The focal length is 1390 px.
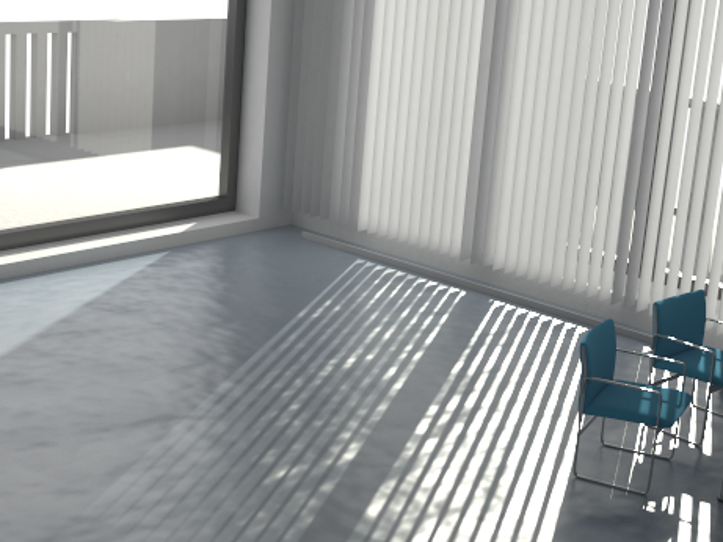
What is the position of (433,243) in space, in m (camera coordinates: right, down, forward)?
(0.54, -0.21, 10.39)

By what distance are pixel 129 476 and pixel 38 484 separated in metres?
0.41

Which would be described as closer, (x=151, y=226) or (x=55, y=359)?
(x=55, y=359)

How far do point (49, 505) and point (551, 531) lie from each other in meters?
2.26

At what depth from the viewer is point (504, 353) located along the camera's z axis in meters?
8.74

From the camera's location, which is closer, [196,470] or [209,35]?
[196,470]

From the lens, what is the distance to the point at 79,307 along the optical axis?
29.6 feet

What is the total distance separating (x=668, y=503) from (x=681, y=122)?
10.1 feet

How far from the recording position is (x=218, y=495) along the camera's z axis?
651 centimetres

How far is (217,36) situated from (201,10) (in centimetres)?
27

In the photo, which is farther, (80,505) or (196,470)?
(196,470)

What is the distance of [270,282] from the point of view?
9.86 meters

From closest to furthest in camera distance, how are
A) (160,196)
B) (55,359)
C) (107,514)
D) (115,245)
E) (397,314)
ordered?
(107,514) < (55,359) < (397,314) < (115,245) < (160,196)

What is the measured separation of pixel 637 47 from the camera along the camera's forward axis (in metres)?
9.03

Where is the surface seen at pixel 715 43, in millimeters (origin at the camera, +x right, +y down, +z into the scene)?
(2221, -1431, 8563)

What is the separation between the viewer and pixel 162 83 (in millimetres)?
10562

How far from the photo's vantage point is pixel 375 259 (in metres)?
10.6

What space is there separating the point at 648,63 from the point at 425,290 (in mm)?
2282

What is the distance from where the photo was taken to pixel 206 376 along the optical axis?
315 inches

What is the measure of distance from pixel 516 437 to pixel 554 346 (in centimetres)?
162

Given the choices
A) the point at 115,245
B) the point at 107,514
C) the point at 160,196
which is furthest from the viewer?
the point at 160,196

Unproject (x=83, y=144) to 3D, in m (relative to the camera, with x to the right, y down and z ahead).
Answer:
(-1.98, -0.91, 10.15)

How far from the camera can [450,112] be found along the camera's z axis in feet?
33.3
